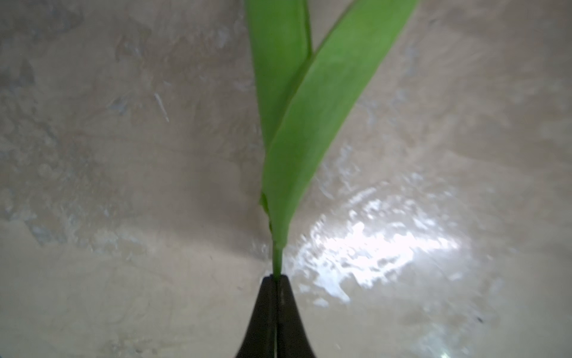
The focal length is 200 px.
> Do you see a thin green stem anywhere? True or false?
true
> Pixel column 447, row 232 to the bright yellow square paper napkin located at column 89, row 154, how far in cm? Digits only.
no bright yellow square paper napkin visible
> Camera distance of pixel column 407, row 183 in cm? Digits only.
8.8
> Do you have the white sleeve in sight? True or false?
false
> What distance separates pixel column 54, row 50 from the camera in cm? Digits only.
8.7
